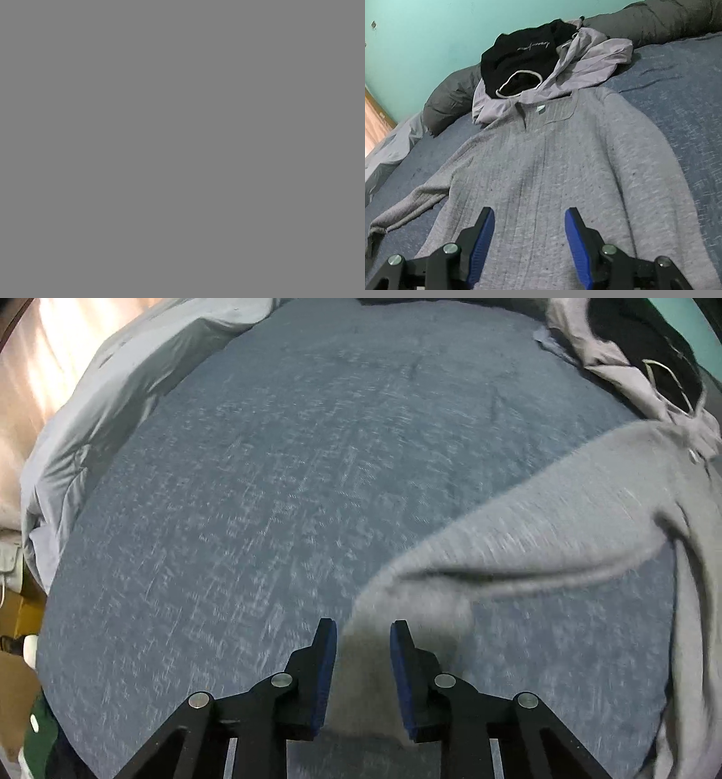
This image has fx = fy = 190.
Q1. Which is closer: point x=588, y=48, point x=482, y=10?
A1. Point x=588, y=48

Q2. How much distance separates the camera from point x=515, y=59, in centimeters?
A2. 58.9 cm

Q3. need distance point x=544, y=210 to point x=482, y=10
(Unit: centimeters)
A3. 117.6 cm

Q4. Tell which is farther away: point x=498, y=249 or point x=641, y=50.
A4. Point x=641, y=50

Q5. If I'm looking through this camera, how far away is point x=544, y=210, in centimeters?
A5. 25.1 cm

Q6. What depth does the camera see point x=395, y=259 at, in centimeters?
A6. 5.7 cm

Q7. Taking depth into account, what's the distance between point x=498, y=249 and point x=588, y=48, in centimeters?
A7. 58.5 cm

